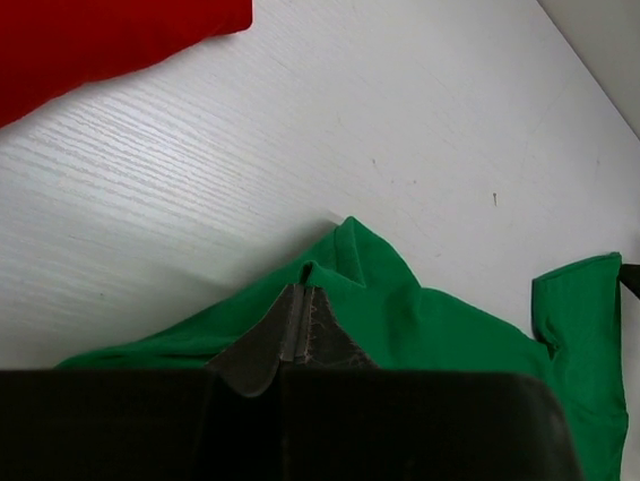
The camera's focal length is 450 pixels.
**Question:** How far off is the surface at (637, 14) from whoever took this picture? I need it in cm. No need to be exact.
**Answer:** Approx. 35 cm.

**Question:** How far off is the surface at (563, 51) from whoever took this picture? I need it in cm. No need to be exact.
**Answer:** Approx. 39 cm.

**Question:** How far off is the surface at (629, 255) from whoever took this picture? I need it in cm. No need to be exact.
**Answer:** Approx. 49 cm.

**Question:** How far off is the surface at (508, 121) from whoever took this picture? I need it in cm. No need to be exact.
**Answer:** Approx. 35 cm.

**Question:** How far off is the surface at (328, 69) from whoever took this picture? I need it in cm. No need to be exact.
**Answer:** Approx. 25 cm.

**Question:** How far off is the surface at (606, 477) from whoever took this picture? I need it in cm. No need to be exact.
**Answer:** Approx. 46 cm.

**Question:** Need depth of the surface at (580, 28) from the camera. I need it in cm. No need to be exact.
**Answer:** Approx. 37 cm.

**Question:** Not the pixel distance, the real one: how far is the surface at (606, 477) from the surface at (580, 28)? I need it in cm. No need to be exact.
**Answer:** Approx. 44 cm.

